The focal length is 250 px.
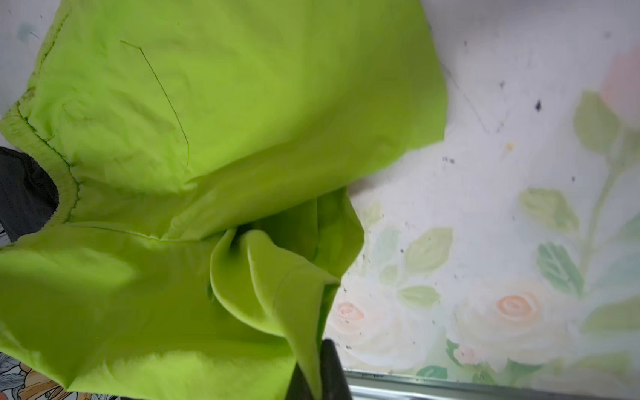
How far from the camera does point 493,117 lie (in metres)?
0.179

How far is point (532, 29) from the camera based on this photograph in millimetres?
159

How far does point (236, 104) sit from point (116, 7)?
0.155m

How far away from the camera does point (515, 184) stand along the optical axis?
18.6 cm

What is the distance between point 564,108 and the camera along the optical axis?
164 mm

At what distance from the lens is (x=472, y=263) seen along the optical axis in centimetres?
21.5

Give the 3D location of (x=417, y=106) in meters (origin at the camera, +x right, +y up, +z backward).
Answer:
(0.073, 0.066, -0.193)

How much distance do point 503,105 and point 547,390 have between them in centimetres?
23.3

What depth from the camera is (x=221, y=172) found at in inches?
10.85

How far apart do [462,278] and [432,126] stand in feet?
0.414

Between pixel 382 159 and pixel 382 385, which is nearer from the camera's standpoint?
pixel 382 159

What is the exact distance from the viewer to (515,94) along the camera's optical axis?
0.171 m

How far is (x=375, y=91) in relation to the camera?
0.661 feet

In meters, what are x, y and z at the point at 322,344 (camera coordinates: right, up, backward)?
(0.001, -0.047, -0.086)

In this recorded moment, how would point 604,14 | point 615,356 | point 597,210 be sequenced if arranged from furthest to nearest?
point 615,356, point 597,210, point 604,14

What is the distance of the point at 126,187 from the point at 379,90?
34.2cm

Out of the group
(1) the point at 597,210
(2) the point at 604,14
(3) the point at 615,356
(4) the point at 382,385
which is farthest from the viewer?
(4) the point at 382,385

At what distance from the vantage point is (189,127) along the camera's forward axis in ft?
0.906

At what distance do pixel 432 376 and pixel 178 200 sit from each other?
1.118 feet

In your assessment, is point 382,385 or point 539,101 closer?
point 539,101

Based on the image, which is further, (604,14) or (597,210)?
(597,210)

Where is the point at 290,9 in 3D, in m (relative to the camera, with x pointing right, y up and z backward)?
(-0.024, 0.141, -0.206)

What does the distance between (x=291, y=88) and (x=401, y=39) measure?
0.308 ft
